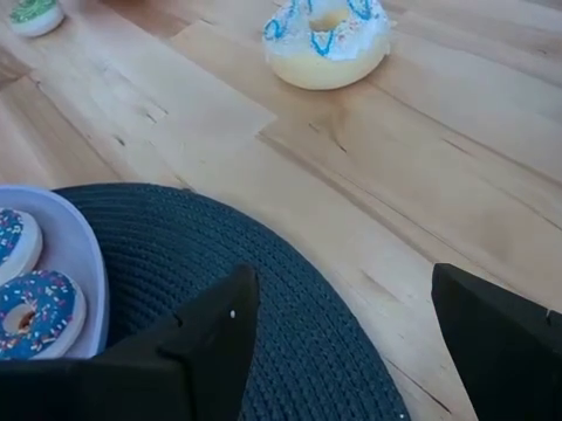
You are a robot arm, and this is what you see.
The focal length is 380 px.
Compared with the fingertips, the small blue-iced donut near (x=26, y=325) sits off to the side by 13.8cm left.
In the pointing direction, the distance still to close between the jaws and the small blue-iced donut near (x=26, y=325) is 4.5cm.
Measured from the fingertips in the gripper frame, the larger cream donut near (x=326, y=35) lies 0.2cm left, 7.4cm up and 14.8cm forward.
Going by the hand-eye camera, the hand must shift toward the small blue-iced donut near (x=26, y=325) down.
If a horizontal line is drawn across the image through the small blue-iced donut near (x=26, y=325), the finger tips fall above it.
